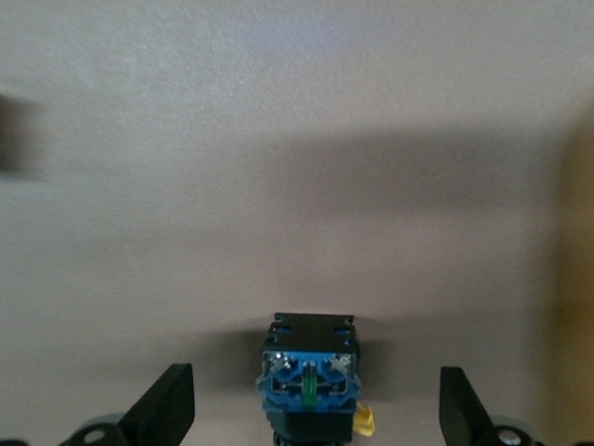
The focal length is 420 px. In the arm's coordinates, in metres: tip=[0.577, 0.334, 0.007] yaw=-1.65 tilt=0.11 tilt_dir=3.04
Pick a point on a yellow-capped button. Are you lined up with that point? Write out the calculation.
Yellow-capped button: pixel (309, 391)
Where the gripper would land: (322, 376)
Gap right in the picture ≈ -0.004 m
Gap up in the picture ≈ 0.007 m (measured in the arm's xy plane; from this camera angle, the point appears below the landing spot)
Picture right, in the arm's axes = (cos(yaw), sin(yaw)) = (cos(-1.65), sin(-1.65)) = (-0.079, -0.997)
Picture up, in the arm's axes = (-sin(yaw), cos(yaw)) = (0.997, -0.079)
Move = gap right × picture right + gap up × picture up = -0.004 × (-0.079, -0.997) + 0.007 × (0.997, -0.079) = (0.007, 0.003) m
Target = tip + move = (0.577, 0.334) + (0.007, 0.003) = (0.584, 0.337) m
Length of the move = √(0.007² + 0.003²) = 0.008 m
Lined up (within 0.02 m)? 0.008 < 0.02, so yes
